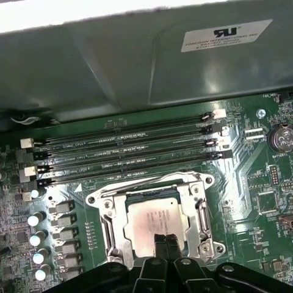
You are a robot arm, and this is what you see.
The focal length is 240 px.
Operator: What's the difference between how far the spot at [84, 97] is and how far the case wall at pixel [139, 60] is from the camera in cm? Roughly is fine.
Robot: Along the optical axis, the spot at [84, 97] is offset behind the case wall at pixel [139, 60] by 5 centimetres.
Operator: What's the depth to the spot at [122, 170] in cm? Roughly is fine.
Robot: The camera is separated from the spot at [122, 170] by 19 centimetres.
Operator: Could you work out the distance between the case wall at pixel [139, 60] and the spot at [122, 170] in cm? Roughly is fine.
Robot: The case wall at pixel [139, 60] and the spot at [122, 170] sit about 10 centimetres from each other.
Operator: Give the depth of the coin battery at pixel [284, 136] relative to the camera. Answer in cm. Roughly is fine.
Robot: In camera coordinates, the coin battery at pixel [284, 136] has a depth of 19 centimetres.
Operator: Which one is farther, camera-wise: the spot at [253, 11] or the cpu cover at pixel [152, 193]?
Robot: Of the spot at [253, 11] and the cpu cover at pixel [152, 193], the one sitting further away is the cpu cover at pixel [152, 193].
Operator: Please tell me the depth of the spot at [62, 168] as seen from the camera. Answer in cm. Roughly is fine.
Robot: Looking through the camera, the spot at [62, 168] is about 19 centimetres away.
Operator: What's the range from the camera to the spot at [76, 202] in cm? Roughly is fine.
Robot: The depth of the spot at [76, 202] is 19 centimetres.
